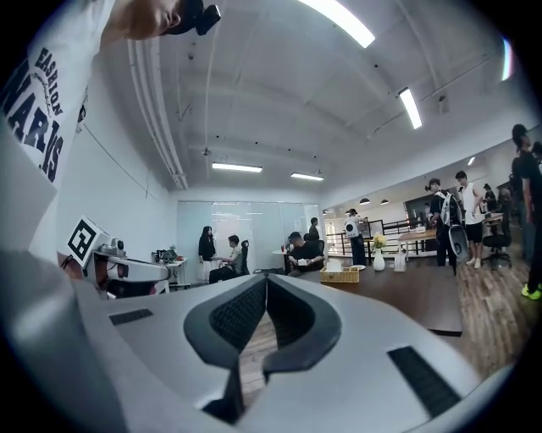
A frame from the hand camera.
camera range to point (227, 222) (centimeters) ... 366
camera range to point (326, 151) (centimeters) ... 377
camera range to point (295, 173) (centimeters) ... 343
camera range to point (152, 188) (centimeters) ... 210
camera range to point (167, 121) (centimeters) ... 119
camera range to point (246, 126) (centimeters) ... 266
